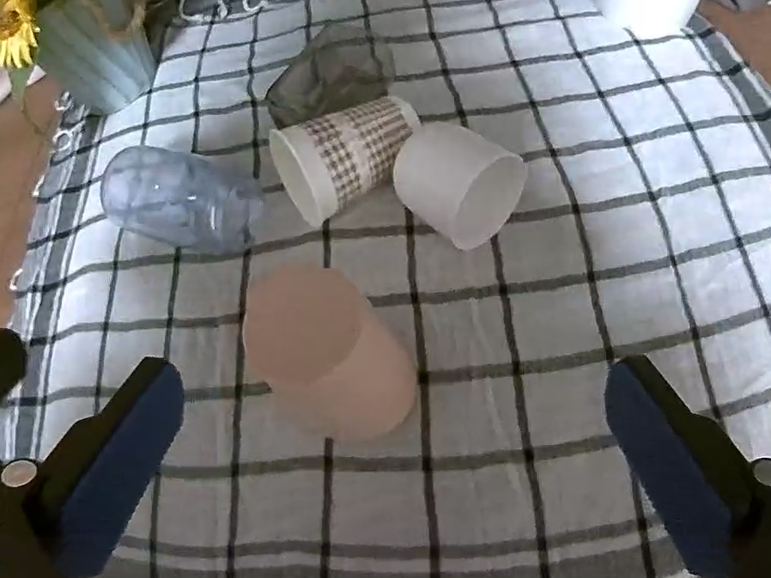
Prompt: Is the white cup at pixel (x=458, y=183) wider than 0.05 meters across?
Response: yes

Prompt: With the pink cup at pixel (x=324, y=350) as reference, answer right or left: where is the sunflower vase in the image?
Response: left

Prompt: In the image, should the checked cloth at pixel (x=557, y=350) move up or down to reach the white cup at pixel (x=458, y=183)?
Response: up

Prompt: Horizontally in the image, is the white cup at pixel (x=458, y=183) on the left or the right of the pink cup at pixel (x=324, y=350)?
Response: right

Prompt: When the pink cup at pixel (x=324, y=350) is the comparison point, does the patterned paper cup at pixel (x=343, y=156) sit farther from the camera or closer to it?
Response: farther

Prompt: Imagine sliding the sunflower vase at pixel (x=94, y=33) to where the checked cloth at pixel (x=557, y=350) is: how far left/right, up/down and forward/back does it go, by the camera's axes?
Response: right by 0.382 meters; down by 0.252 meters; back by 0.125 meters

